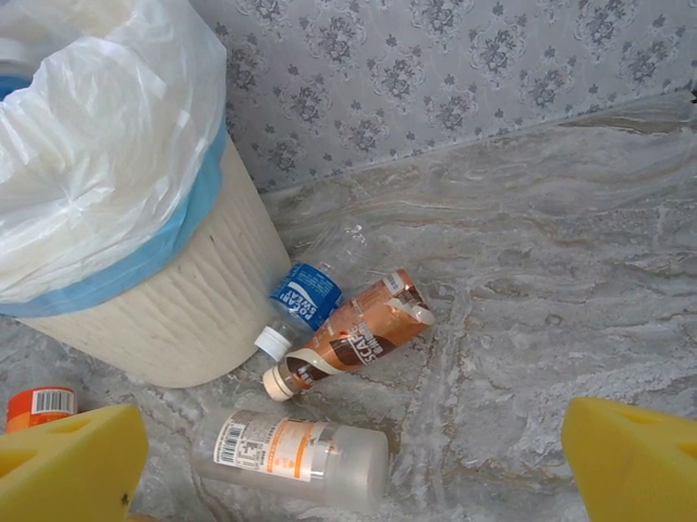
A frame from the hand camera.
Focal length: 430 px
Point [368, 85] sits 20.0 inches from the camera.
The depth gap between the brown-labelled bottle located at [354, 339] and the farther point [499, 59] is 5.0 inches.
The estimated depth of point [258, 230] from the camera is 15.6 inches.
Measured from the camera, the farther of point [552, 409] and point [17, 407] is point [17, 407].
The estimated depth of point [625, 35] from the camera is 18.7 inches.
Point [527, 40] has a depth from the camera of 18.7 inches.
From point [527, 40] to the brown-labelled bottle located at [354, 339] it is 15.3 inches.
